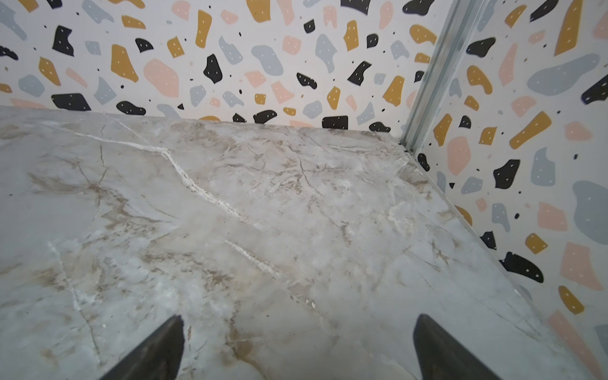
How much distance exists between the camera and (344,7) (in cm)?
38.7

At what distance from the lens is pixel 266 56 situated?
41.6 centimetres

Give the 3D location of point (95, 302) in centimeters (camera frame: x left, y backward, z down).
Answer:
(16.4, -18.0, 8.3)

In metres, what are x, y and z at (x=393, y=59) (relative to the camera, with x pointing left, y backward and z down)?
(-0.163, -0.438, -0.225)

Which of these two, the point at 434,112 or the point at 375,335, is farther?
the point at 434,112

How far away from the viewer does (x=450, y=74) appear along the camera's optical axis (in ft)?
1.42

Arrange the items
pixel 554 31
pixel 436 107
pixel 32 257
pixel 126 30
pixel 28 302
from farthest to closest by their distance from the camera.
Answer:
1. pixel 436 107
2. pixel 126 30
3. pixel 554 31
4. pixel 32 257
5. pixel 28 302

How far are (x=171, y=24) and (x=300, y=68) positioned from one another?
0.22m

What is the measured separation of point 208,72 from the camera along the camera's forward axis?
1.386 feet

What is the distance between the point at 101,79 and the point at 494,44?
64.4 cm

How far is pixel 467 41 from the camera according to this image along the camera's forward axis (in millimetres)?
403

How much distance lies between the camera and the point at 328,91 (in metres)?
0.46

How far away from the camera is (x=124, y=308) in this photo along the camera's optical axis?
0.18 metres

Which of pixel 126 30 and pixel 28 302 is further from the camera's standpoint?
pixel 126 30

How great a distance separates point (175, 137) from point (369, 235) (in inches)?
13.08

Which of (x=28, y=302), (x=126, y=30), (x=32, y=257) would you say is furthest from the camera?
(x=126, y=30)

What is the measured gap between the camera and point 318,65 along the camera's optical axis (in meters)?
0.43

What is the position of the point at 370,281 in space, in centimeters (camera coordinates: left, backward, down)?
(-6.3, -22.7, 8.3)

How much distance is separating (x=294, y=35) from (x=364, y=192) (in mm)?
279

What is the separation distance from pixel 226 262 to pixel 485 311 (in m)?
0.24

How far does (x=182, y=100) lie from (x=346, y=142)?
31.8cm

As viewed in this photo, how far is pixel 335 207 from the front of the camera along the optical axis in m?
0.30

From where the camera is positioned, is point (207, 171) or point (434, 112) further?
point (434, 112)
